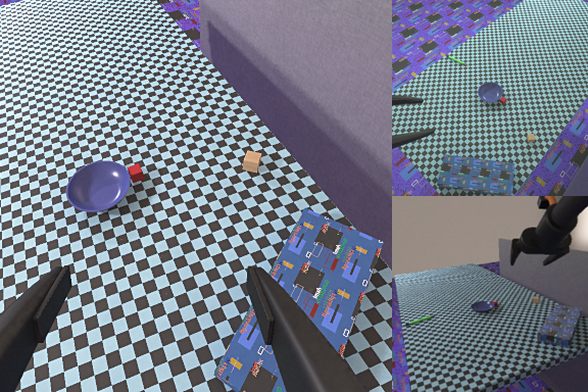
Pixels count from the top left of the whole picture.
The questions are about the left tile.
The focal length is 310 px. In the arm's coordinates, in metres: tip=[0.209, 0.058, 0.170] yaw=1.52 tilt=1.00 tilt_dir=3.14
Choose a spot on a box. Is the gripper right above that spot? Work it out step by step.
Box: pixel (321, 287)
Where the gripper would land if lowered straight down: (187, 361)
Gap right in the image: about 0.157 m
Gap up in the image: about 0.071 m
Image right, in the arm's axes = (cos(yaw), sin(yaw)) = (cos(1.52), sin(1.52)) = (0.051, 0.999)
Image up, in the arm's axes = (-sin(yaw), cos(yaw)) = (-0.999, 0.051)
Move = gap right * image right + gap up * image up = 0.157 * (0.051, 0.999) + 0.071 * (-0.999, 0.051) = (-0.063, 0.160) m
New position = tip + move = (0.209, 0.058) + (-0.063, 0.160) = (0.146, 0.218) m
Distance to move = sqrt((-0.063)^2 + 0.160^2) = 0.172 m
Lined up (within 0.02 m)? 0.172 >= 0.02, so no
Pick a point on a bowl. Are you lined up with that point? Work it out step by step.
Bowl: pixel (98, 186)
Where the gripper would land if lowered straight down: (187, 361)
Gap right in the image: about -0.141 m
Gap up in the image: about 0.260 m
Image right, in the arm's axes = (cos(yaw), sin(yaw)) = (cos(1.52), sin(1.52)) = (0.051, 0.999)
Image up, in the arm's axes = (-sin(yaw), cos(yaw)) = (-0.999, 0.051)
Move = gap right * image right + gap up * image up = -0.141 * (0.051, 0.999) + 0.260 * (-0.999, 0.051) = (-0.267, -0.128) m
New position = tip + move = (0.209, 0.058) + (-0.267, -0.128) = (-0.058, -0.070) m
Distance to move = sqrt((-0.267)^2 + (-0.128)^2) = 0.296 m
Lined up (within 0.02 m)? 0.296 >= 0.02, so no
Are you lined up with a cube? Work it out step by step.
Cube: pixel (136, 173)
Where the gripper would land if lowered straight down: (187, 361)
Gap right in the image: about -0.076 m
Gap up in the image: about 0.269 m
Image right, in the arm's axes = (cos(yaw), sin(yaw)) = (cos(1.52), sin(1.52)) = (0.051, 0.999)
Image up, in the arm's axes = (-sin(yaw), cos(yaw)) = (-0.999, 0.051)
Move = gap right * image right + gap up * image up = -0.076 * (0.051, 0.999) + 0.269 * (-0.999, 0.051) = (-0.273, -0.062) m
New position = tip + move = (0.209, 0.058) + (-0.273, -0.062) = (-0.064, -0.004) m
Distance to move = sqrt((-0.273)^2 + (-0.062)^2) = 0.280 m
Lined up (within 0.02 m)? 0.280 >= 0.02, so no
